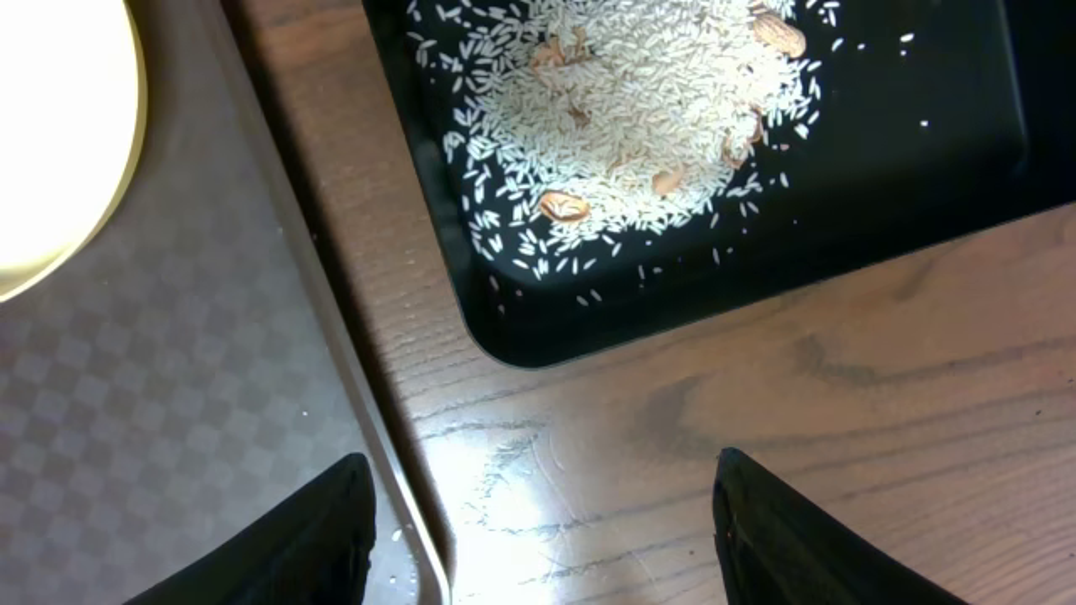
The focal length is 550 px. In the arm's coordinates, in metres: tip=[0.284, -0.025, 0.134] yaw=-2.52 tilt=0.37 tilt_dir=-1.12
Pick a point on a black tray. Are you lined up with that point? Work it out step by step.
Black tray: at (901, 185)
Spot straight below the gripper: (515, 380)
Gap right in the image ~ 0.169 m
Gap up in the image ~ 0.078 m
Image right, in the arm's axes = (cos(yaw), sin(yaw)) = (cos(-2.52), sin(-2.52)) = (-0.813, -0.582)
Image up, in the arm's axes = (-sin(yaw), cos(yaw)) = (0.582, -0.813)
Move = gap right * image right + gap up * image up = 0.169 * (-0.813, -0.582) + 0.078 * (0.582, -0.813) = (-0.092, -0.162) m
New position = tip + move = (0.284, -0.025) + (-0.092, -0.162) = (0.192, -0.187) m
Distance to move = sqrt((-0.092)**2 + (-0.162)**2) = 0.186 m
Lined up (within 0.02 m)? 0.186 >= 0.02, so no
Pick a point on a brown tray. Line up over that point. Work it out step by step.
Brown tray: at (189, 400)
Spot straight below the gripper: (515, 380)
Gap right in the image ~ -0.137 m
Gap up in the image ~ -0.018 m
Image right, in the arm's axes = (cos(yaw), sin(yaw)) = (cos(-2.52), sin(-2.52)) = (-0.813, -0.582)
Image up, in the arm's axes = (-sin(yaw), cos(yaw)) = (0.582, -0.813)
Move = gap right * image right + gap up * image up = -0.137 * (-0.813, -0.582) + (-0.018) * (0.582, -0.813) = (0.101, 0.094) m
New position = tip + move = (0.284, -0.025) + (0.101, 0.094) = (0.385, 0.069) m
Distance to move = sqrt(0.101**2 + 0.094**2) = 0.138 m
Lined up already (within 0.02 m)? 0.138 >= 0.02, so no
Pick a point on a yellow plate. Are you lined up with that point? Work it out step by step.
Yellow plate: at (73, 66)
Spot straight below the gripper: (515, 380)
Gap right in the image ~ -0.173 m
Gap up in the image ~ 0.117 m
Image right, in the arm's axes = (cos(yaw), sin(yaw)) = (cos(-2.52), sin(-2.52)) = (-0.813, -0.582)
Image up, in the arm's axes = (-sin(yaw), cos(yaw)) = (0.582, -0.813)
Move = gap right * image right + gap up * image up = -0.173 * (-0.813, -0.582) + 0.117 * (0.582, -0.813) = (0.209, 0.006) m
New position = tip + move = (0.284, -0.025) + (0.209, 0.006) = (0.493, -0.019) m
Distance to move = sqrt(0.209**2 + 0.006**2) = 0.209 m
Lined up (within 0.02 m)? 0.209 >= 0.02, so no
